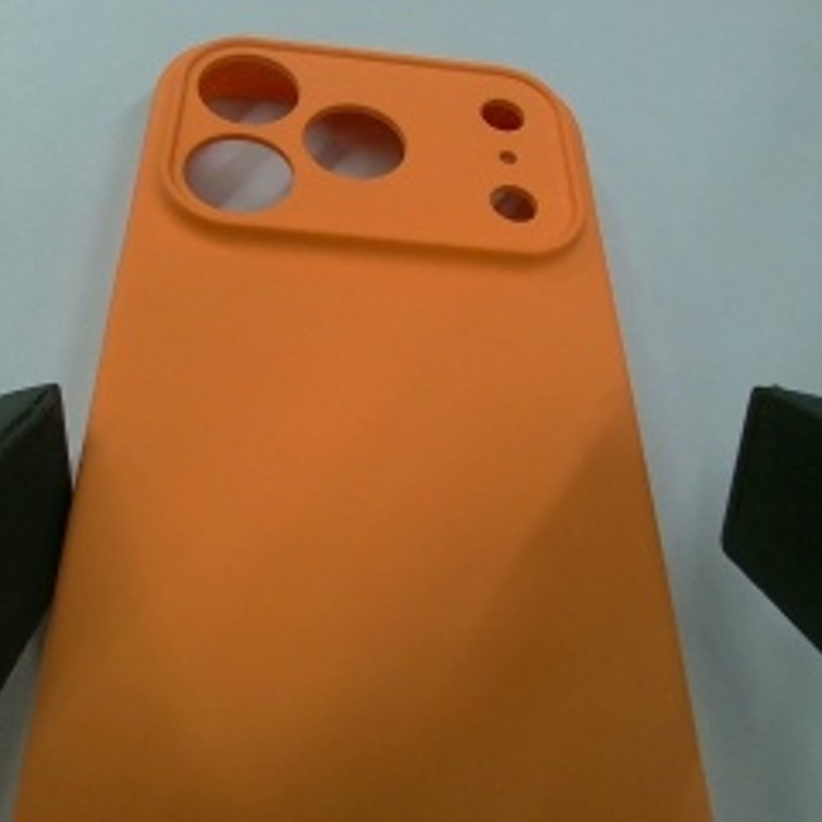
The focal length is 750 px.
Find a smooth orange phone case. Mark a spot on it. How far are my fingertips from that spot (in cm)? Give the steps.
Where the fingertips would meet: pixel (384, 460), depth ~ 11.4 cm
Smooth orange phone case: pixel (361, 642), depth ~ 7.7 cm
Ahead = object depth - fingertip depth = 7.7 - 11.4 = -3.7 cm
Right of the fingertips ~ -0.5 cm
Down from the fingertips ~ 1.6 cm
Distance = sqrt(ahead**2 + right**2 + down**2) = sqrt((-3.7)**2 + (-0.5)**2 + 1.6**2) = 4.1 cm
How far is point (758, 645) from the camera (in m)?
0.10
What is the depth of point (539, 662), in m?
0.09
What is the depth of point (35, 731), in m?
0.07
